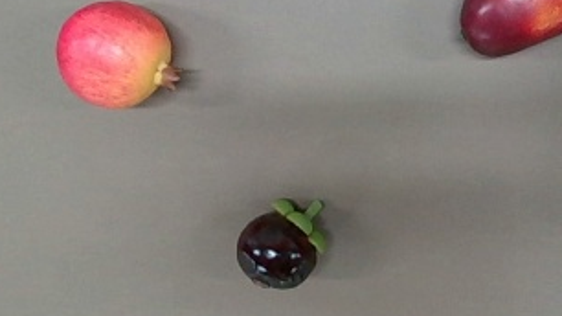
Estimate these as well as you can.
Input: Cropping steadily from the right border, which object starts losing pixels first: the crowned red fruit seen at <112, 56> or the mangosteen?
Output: the mangosteen
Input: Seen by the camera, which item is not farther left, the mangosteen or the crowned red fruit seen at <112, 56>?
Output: the mangosteen
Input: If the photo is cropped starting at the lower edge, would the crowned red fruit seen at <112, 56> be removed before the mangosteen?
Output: no
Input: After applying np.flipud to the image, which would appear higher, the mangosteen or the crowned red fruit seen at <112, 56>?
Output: the mangosteen
